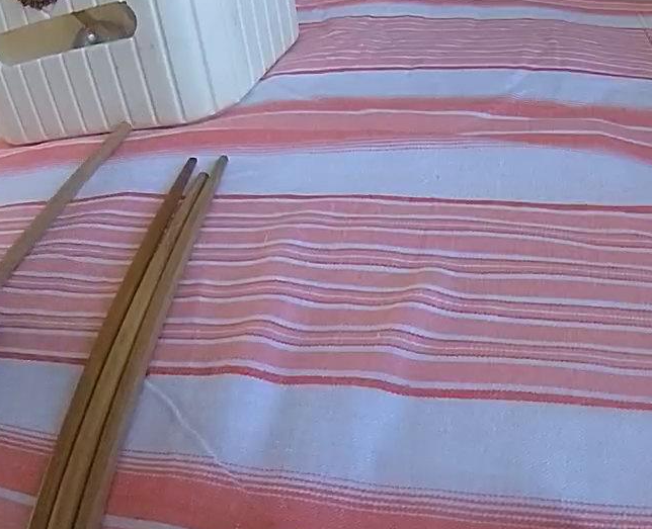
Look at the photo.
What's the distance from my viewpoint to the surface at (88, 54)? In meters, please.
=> Around 0.269 m.
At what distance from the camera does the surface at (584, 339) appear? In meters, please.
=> Around 0.147 m.
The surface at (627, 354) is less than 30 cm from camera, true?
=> Yes.
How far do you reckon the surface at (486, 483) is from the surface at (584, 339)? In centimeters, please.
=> Around 5.0 cm.
